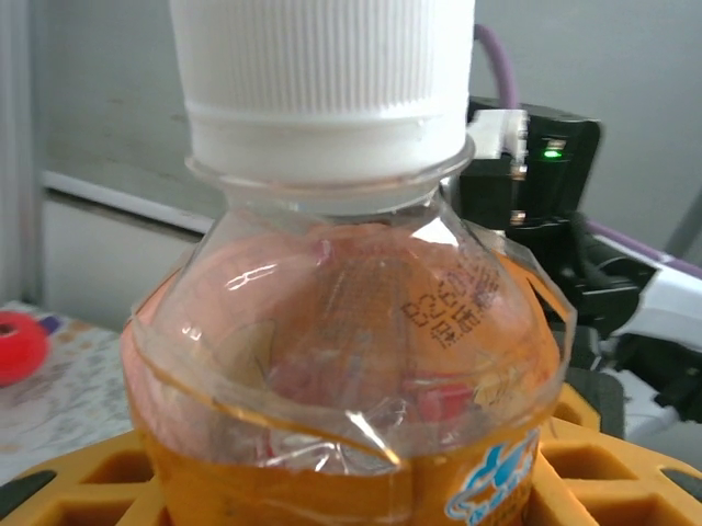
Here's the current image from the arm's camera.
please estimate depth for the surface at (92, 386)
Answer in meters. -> Depth: 0.62 meters.
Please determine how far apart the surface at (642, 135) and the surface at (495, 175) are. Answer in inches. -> 25 inches or so.
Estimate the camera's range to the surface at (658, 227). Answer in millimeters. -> Depth: 666 millimeters.
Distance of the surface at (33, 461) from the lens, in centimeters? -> Close to 51 centimeters.
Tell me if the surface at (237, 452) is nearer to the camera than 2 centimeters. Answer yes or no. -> no
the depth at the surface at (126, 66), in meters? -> Somewhere near 0.66 meters.
